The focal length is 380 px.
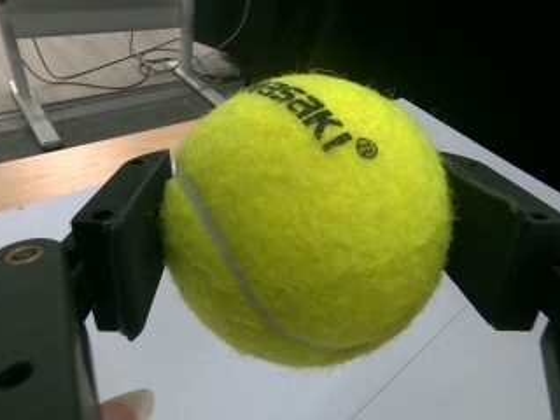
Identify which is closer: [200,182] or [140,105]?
[200,182]

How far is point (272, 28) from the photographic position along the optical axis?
1.83 m

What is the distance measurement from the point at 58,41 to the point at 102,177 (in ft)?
7.41

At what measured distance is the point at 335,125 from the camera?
6.0 cm

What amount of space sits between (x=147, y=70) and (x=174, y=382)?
2.16 m

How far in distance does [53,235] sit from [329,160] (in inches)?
13.06

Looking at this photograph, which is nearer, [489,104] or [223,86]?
[489,104]

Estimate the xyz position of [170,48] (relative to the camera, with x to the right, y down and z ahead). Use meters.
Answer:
(-0.690, -1.021, 2.377)

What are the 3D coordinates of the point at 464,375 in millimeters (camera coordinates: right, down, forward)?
(145, 130, 297)

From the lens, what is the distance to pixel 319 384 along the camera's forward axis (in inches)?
10.64

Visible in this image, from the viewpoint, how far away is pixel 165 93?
1.94m

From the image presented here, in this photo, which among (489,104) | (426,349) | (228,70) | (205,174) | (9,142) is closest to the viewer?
(205,174)

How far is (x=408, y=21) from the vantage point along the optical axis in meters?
1.34

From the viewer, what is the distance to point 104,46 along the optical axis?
2221 millimetres

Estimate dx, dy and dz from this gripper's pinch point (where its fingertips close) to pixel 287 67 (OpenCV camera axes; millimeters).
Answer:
(35, -688, 1736)

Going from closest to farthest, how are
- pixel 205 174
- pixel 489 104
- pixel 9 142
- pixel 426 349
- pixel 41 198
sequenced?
1. pixel 205 174
2. pixel 426 349
3. pixel 41 198
4. pixel 489 104
5. pixel 9 142

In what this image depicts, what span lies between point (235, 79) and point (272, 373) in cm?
212.1

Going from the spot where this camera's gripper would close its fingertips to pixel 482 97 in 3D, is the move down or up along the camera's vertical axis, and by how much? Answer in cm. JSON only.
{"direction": "up", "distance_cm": 32.9}

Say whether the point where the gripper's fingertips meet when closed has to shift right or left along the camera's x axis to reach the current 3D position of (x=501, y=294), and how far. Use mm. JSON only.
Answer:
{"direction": "right", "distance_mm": 43}

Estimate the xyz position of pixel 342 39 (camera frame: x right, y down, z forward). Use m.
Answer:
(0.256, -0.704, 1.565)

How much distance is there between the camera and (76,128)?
5.172ft

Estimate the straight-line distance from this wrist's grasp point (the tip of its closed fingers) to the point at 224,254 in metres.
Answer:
0.05

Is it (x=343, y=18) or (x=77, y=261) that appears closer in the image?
(x=77, y=261)

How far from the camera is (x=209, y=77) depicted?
214.1 cm

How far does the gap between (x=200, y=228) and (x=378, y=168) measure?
3.1cm

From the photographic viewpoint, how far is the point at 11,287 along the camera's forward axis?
6.1 cm

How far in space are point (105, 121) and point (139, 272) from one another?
1.78 metres
